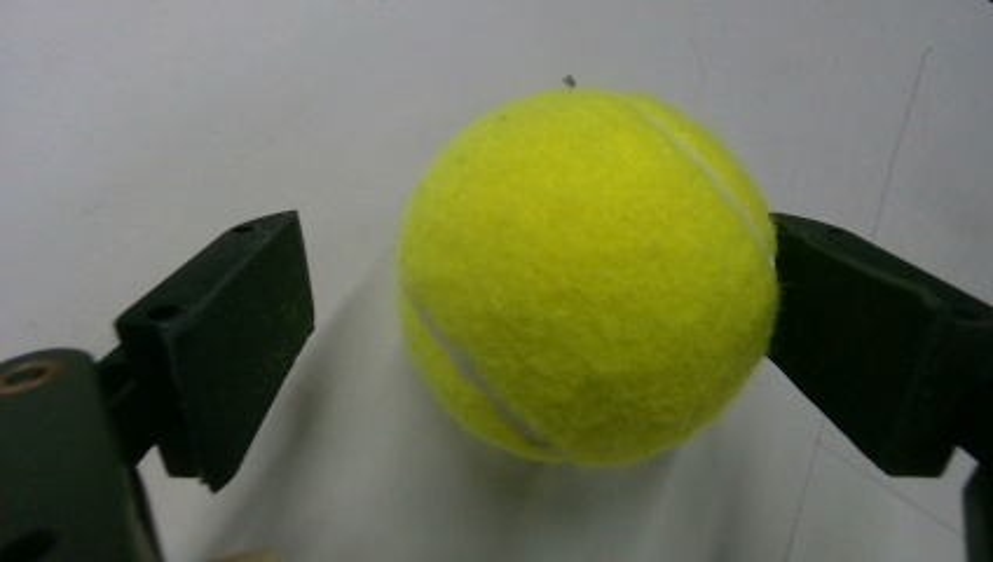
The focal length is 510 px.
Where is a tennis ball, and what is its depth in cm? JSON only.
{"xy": [589, 240], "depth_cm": 6.4}
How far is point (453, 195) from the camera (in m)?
0.07
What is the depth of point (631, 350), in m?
0.07
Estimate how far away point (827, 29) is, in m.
0.20
